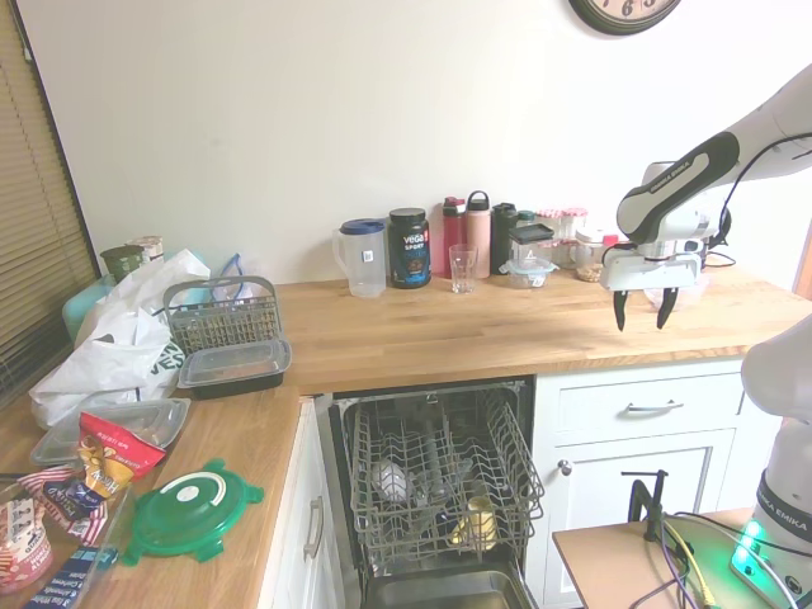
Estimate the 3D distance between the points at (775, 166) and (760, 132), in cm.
5.2
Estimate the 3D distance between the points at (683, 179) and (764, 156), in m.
0.109
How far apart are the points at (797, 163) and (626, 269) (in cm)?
37.3
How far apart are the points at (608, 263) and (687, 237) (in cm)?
15.8
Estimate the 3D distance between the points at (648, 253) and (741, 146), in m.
0.315
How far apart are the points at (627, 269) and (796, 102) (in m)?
0.431
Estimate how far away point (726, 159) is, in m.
0.702
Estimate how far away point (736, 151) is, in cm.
69.3
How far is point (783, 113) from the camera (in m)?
0.644
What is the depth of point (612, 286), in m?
1.023
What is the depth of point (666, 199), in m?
0.799
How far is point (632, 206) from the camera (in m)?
0.864
